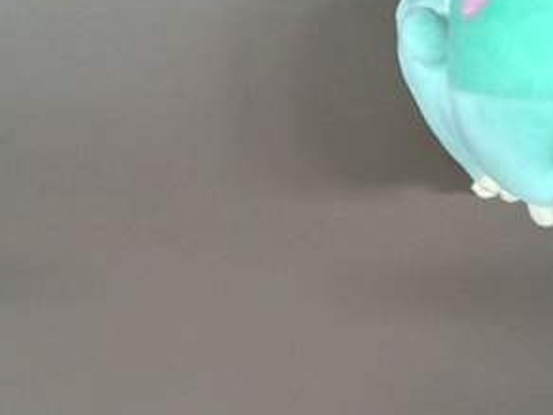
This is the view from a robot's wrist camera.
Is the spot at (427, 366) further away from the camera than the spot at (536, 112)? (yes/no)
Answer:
Yes
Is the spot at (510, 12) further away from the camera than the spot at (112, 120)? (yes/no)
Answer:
No
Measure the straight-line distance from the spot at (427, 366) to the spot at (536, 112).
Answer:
~0.270 metres
